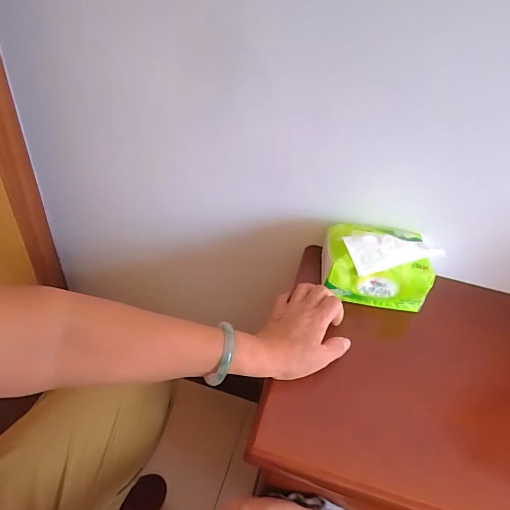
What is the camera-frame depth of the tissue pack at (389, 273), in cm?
54.1
